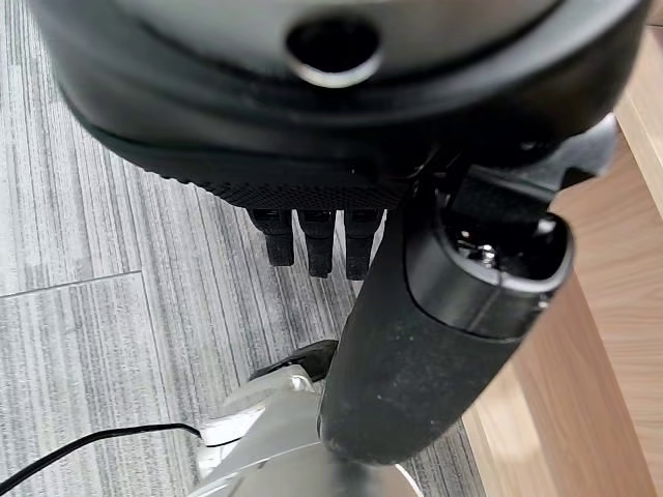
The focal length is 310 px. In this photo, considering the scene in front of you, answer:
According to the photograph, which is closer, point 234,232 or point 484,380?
point 484,380

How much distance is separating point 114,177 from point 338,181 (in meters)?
0.704

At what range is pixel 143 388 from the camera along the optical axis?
52.6 cm

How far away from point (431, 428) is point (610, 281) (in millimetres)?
770

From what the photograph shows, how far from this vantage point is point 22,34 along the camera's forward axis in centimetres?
61.8

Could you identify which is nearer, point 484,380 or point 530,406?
point 484,380

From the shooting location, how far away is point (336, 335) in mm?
612

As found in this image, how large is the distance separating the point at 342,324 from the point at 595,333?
53.9cm

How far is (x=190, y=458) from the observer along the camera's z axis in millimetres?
520

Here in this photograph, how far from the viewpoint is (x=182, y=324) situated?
22.13 inches

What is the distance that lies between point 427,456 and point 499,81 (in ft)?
2.282

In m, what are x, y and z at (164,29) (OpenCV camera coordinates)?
(-0.024, -0.030, 0.041)

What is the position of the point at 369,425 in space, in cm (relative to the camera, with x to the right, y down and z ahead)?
(0.6, 4.3, 8.2)

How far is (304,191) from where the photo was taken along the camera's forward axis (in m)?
0.077

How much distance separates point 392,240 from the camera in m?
0.065

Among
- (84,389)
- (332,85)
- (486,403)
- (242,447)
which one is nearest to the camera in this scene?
(332,85)

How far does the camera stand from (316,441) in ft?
0.473

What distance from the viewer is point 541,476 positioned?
574mm

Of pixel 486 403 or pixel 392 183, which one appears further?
pixel 486 403

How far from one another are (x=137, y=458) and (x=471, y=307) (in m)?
0.653

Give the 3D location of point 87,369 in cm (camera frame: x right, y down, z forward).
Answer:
(-42.4, 17.8, 51.4)

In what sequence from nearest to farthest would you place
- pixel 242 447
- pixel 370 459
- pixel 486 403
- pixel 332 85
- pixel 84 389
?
pixel 332 85 < pixel 370 459 < pixel 242 447 < pixel 84 389 < pixel 486 403

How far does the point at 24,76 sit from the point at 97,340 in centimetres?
54.4
